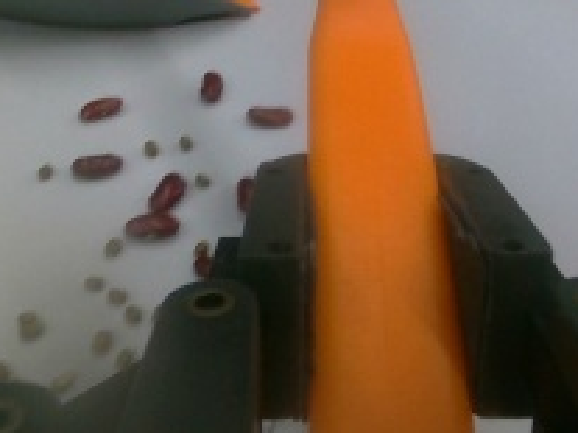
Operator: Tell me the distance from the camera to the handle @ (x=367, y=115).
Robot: 3.5in
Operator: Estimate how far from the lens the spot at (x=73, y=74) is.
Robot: 9.1in
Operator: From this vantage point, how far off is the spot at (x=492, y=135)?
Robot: 9.2in
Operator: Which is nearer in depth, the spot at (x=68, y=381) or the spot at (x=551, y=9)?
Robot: The spot at (x=68, y=381)
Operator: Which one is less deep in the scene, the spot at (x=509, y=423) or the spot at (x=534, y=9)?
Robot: The spot at (x=509, y=423)
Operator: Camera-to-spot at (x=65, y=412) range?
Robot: 2.6in
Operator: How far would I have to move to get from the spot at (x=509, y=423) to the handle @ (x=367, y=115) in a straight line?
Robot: 4.5in
